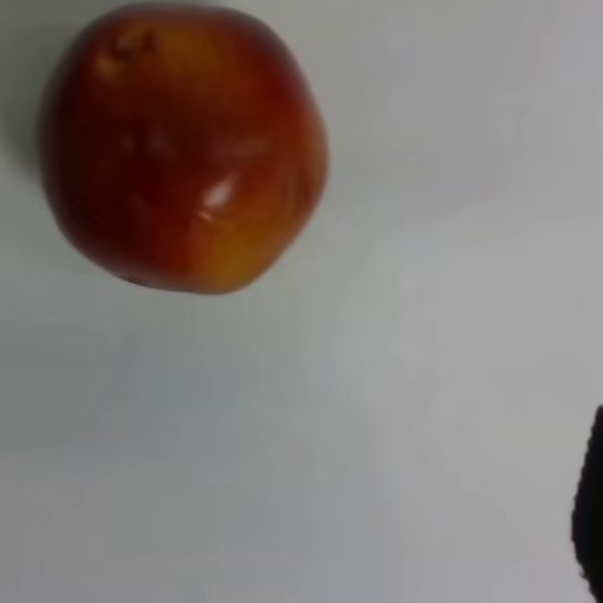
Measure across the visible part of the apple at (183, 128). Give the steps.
Real span ≈ 6.9 cm
Opposite edges: (173, 288), (191, 6)
Span in the image = √((191 − 173)² + (288 − 6)²) = 283 px
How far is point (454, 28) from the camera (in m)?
0.269
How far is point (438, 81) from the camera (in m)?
0.272
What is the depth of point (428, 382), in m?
0.289
